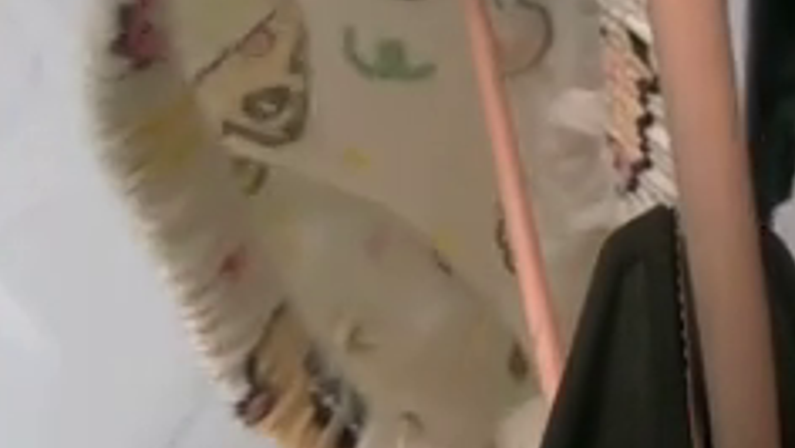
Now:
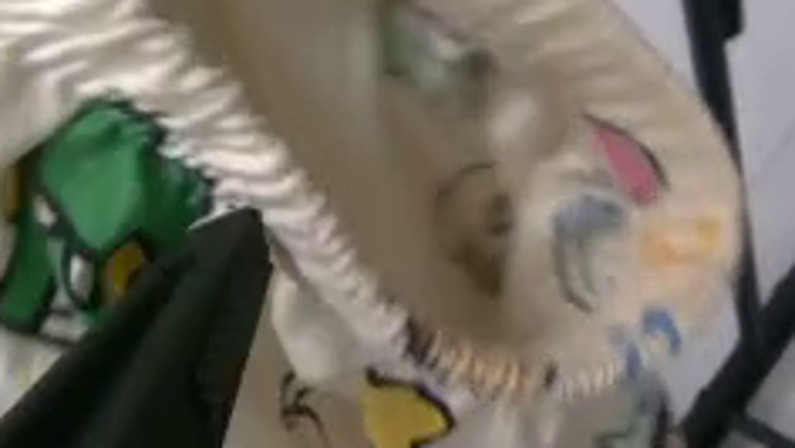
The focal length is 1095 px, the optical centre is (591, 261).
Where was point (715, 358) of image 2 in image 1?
out of view
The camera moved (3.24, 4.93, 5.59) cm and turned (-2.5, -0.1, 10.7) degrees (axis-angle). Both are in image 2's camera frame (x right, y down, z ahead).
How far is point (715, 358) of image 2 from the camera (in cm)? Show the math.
Match in image 1: out of view, so can't triangulate
Depth by eye ~ 109.2 cm
